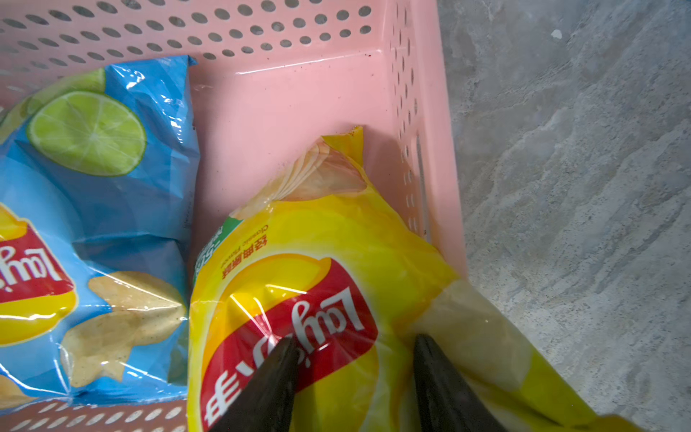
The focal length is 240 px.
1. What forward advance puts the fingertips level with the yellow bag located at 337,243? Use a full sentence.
Along where the gripper points, the separation between its tips and the yellow bag located at 337,243 is 1 cm.
